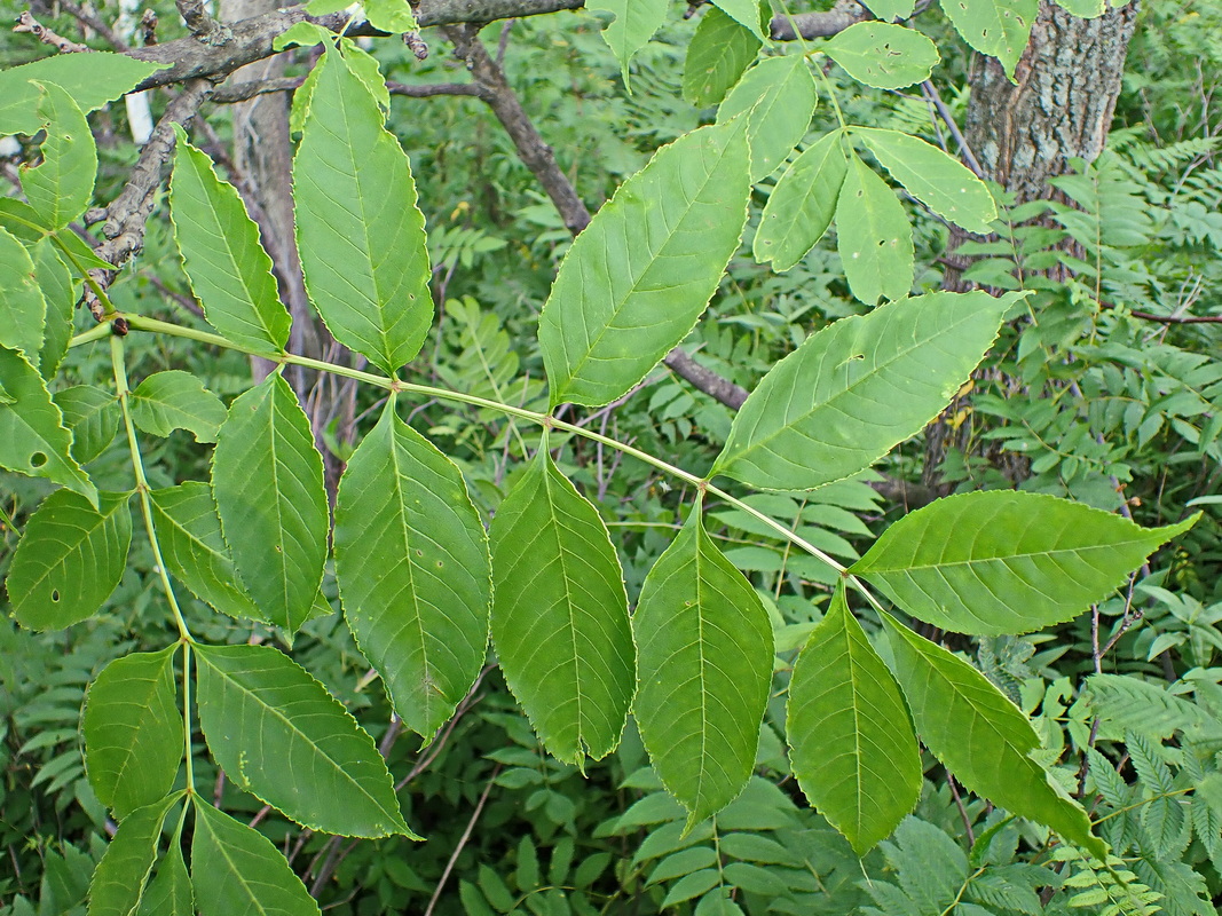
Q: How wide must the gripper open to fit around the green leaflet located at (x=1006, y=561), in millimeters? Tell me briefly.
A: Something like 40 mm.
